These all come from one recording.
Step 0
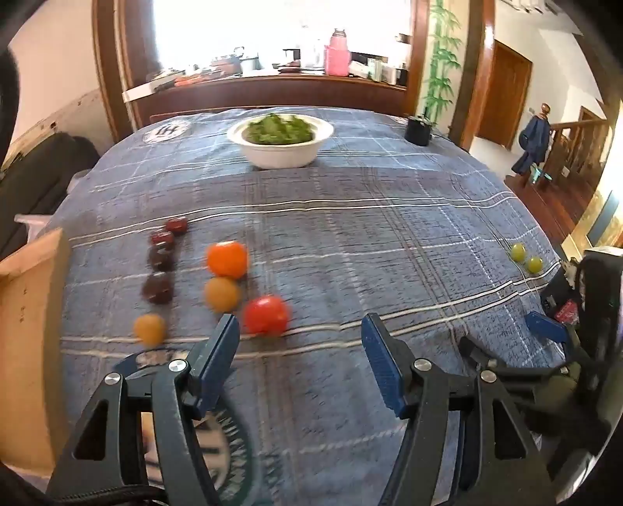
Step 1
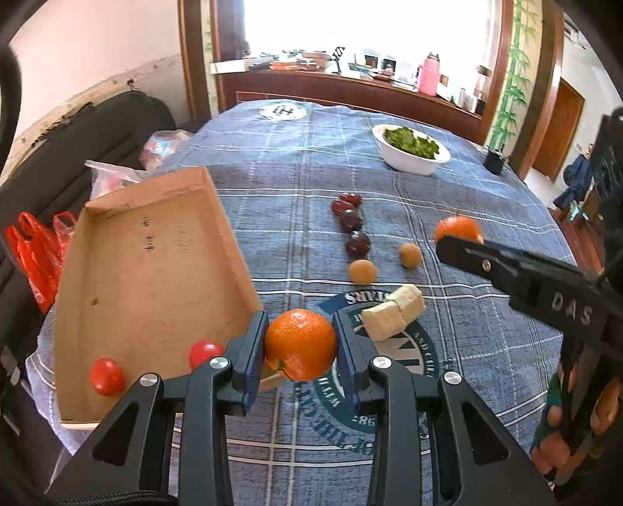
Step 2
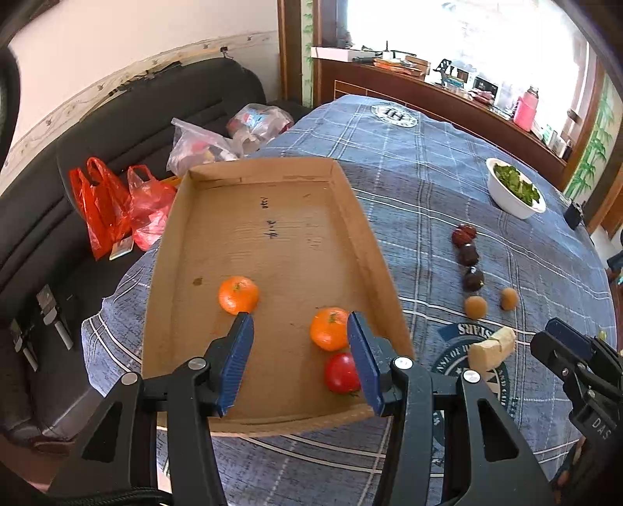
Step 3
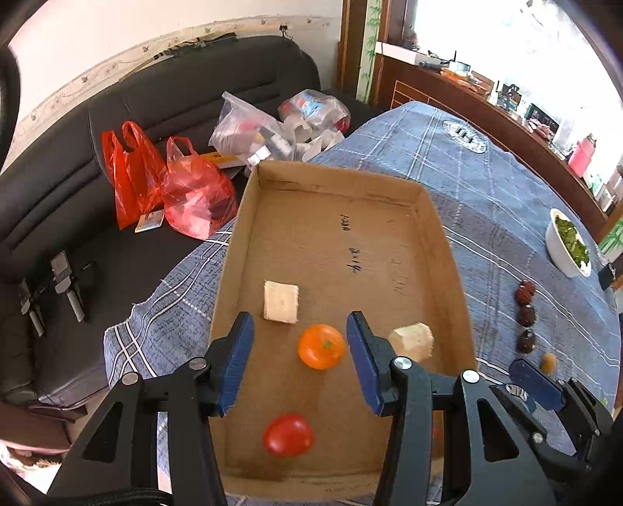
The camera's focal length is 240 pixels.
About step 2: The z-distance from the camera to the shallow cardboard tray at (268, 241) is 260 mm.
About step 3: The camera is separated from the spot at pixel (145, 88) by 582 mm.
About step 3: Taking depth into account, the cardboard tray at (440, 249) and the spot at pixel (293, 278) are 157 mm apart.
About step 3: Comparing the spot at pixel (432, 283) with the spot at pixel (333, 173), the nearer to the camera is the spot at pixel (432, 283).
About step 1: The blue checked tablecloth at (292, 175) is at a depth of 350 mm.
